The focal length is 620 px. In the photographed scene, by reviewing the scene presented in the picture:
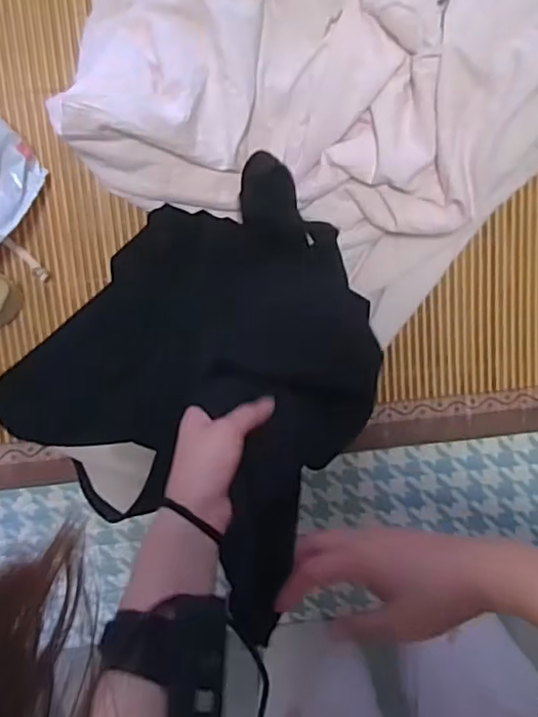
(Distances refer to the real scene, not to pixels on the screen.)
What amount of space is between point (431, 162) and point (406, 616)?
1.307ft

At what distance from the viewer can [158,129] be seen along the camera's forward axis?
54.9cm

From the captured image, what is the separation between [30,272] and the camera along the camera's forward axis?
2.147 feet

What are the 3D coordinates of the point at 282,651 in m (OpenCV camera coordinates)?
(0.014, 0.313, 0.685)

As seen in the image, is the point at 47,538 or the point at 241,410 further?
the point at 47,538

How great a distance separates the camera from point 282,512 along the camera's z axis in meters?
0.50

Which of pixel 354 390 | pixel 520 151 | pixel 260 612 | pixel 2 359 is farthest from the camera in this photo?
pixel 2 359

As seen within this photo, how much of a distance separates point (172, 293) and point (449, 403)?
33.5 centimetres

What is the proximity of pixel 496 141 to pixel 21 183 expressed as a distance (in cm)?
46.0

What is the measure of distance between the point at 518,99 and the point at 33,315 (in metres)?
0.53

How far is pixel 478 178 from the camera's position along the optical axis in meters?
0.60

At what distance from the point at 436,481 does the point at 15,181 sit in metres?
0.56

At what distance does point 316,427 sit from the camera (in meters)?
0.52

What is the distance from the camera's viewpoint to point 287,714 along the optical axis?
2.165 ft

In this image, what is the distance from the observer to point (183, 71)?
55.5cm

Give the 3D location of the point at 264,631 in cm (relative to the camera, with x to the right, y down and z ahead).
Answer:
(-0.3, 20.3, 47.8)

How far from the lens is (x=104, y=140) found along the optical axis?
0.57 meters

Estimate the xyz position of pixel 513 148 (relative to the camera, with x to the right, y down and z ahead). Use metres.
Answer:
(0.237, -0.204, 0.598)

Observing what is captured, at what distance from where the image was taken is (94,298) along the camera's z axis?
2.131 ft

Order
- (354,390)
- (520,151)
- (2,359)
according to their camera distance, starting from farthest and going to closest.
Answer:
(2,359)
(520,151)
(354,390)

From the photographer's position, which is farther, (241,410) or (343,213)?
(343,213)

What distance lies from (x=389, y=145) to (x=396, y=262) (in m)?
0.13

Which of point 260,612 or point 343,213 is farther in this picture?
point 343,213
